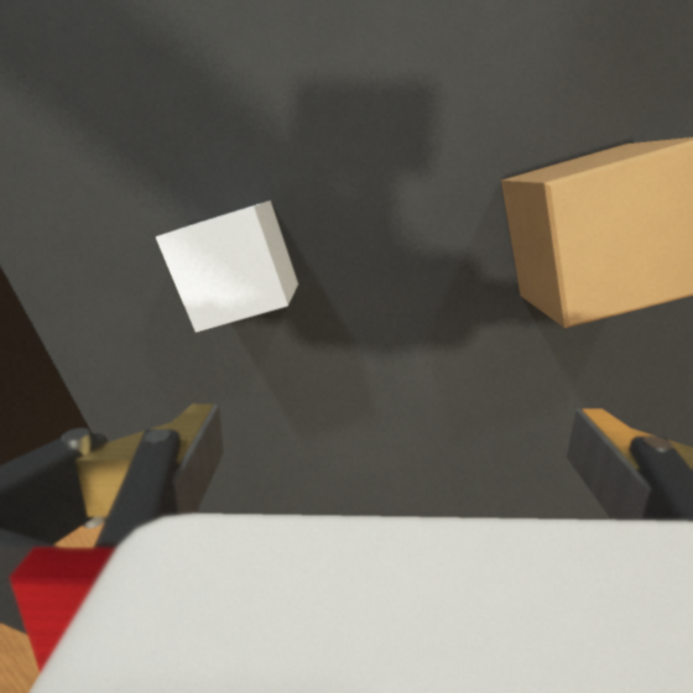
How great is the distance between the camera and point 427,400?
0.227 m

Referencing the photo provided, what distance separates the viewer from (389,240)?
203mm

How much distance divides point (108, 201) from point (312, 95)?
0.093 meters

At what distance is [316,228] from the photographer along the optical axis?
20.1cm

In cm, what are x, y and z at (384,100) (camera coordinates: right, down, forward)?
(1.4, -9.3, 18.5)

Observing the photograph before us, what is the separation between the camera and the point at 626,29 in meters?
0.176

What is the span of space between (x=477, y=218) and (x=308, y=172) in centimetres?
7.1

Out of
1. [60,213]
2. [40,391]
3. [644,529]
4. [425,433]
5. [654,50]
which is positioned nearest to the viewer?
[644,529]

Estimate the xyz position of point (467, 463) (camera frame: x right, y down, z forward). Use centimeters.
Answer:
(5.9, 5.7, 23.9)

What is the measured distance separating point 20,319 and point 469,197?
0.591 metres

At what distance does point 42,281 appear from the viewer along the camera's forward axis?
210 millimetres

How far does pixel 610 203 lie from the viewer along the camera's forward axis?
0.150m

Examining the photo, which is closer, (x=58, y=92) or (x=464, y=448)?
(x=58, y=92)

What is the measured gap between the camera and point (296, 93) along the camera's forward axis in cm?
18.4

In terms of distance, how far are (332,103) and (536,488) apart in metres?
0.200

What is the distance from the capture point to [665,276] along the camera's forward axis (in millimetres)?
158

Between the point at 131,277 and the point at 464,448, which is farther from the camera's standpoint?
the point at 464,448
